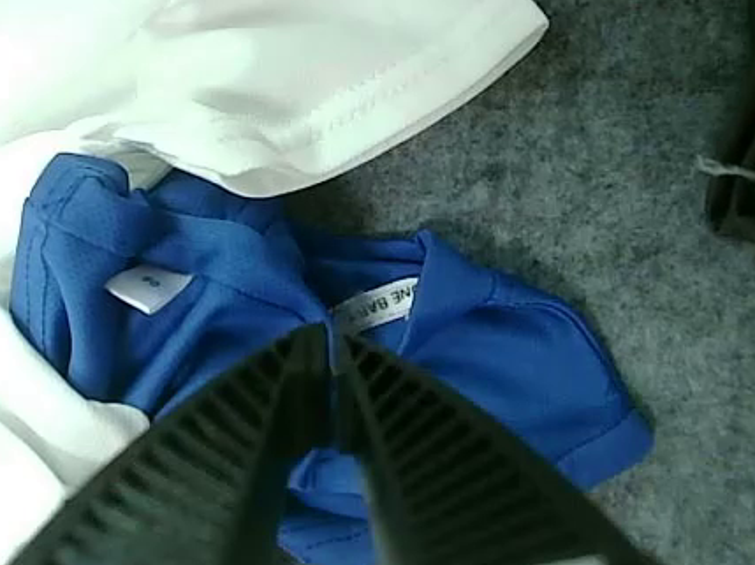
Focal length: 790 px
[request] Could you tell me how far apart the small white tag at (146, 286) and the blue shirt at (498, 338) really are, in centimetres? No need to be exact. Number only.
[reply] 9
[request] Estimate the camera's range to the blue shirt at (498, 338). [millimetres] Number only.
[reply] 217
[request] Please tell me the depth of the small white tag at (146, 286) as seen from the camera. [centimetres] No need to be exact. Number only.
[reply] 19
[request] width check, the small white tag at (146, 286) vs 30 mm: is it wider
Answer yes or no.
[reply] no
